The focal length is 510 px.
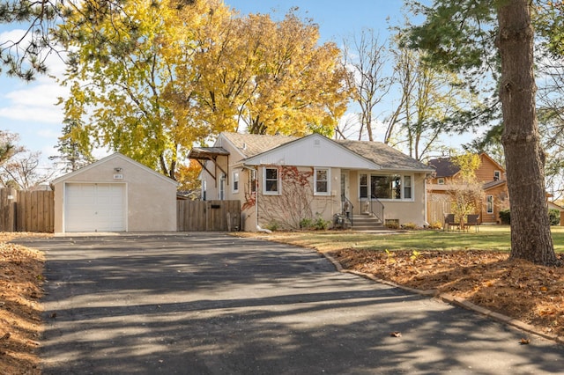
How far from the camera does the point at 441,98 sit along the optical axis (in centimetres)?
3706

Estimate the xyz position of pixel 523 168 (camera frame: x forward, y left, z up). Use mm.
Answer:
(8883, -4195, 329)

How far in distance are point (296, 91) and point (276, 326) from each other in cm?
2876

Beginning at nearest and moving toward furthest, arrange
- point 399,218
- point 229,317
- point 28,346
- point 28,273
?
point 28,346
point 229,317
point 28,273
point 399,218

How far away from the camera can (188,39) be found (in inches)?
1260

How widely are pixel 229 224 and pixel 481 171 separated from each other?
3014cm

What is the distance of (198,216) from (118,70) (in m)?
12.3

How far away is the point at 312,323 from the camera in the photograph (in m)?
5.94

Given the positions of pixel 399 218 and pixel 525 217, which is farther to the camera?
pixel 399 218

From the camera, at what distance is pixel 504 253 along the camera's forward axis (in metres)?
10.9

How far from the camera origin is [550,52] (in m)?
13.9

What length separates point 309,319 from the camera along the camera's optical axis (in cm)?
609

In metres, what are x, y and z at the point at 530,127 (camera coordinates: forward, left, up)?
(8.90, -4.32, 1.05)

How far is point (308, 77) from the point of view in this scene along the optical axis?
112 ft

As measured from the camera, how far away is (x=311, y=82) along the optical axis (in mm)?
33781

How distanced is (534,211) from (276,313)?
524cm

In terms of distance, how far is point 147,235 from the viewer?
1958cm

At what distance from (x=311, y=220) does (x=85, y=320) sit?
1780cm

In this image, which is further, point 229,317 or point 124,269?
point 124,269

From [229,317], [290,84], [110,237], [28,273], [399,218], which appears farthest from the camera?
[290,84]

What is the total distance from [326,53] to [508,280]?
2875 centimetres

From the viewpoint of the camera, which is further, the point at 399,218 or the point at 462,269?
the point at 399,218

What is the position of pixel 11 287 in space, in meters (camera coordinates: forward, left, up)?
(7.04, 3.72, -1.37)
